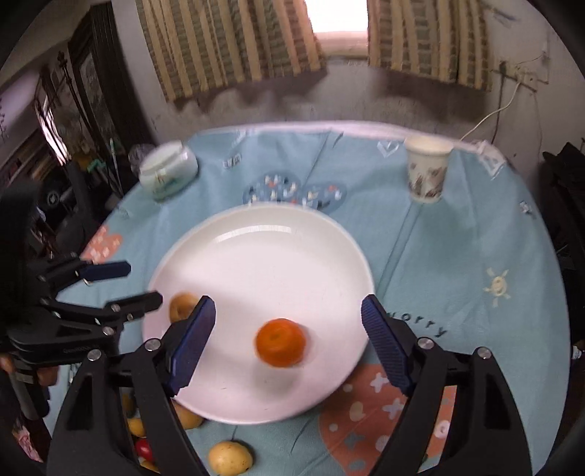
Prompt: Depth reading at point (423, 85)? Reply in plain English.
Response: Seen from the camera, point (423, 85) lies at a depth of 617 millimeters.

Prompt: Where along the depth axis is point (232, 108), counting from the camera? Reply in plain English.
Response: Point (232, 108) lies at roughly 995 millimeters from the camera.

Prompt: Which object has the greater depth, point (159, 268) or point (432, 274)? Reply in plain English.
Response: For point (159, 268) versus point (432, 274), the deeper object is point (159, 268).

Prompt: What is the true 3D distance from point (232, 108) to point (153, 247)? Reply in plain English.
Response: distance from point (232, 108) to point (153, 247) is roughly 967 millimeters

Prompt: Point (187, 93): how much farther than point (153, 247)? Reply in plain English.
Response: Depth-wise, point (187, 93) exceeds point (153, 247) by 541 millimeters.

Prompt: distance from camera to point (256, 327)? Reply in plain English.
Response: Seen from the camera, point (256, 327) lies at a depth of 213 millimeters.

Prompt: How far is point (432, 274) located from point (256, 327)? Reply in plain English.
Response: Measured point to point, point (432, 274) and point (256, 327) are 198 millimeters apart.

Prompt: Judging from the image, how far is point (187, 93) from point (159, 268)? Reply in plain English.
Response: The Euclidean distance from point (187, 93) to point (159, 268) measures 1026 millimeters.

